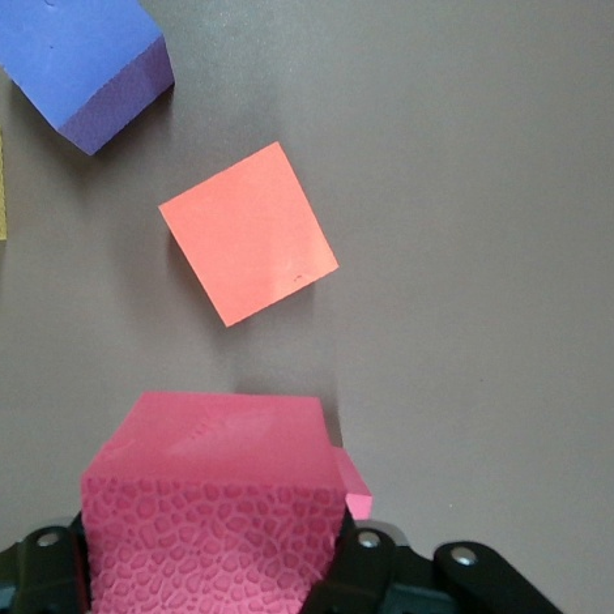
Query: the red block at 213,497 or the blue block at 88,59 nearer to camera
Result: the red block
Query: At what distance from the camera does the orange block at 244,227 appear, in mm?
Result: about 224 millimetres
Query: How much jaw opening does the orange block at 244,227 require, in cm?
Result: about 5.9 centimetres
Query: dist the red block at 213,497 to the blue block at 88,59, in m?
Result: about 0.186 metres
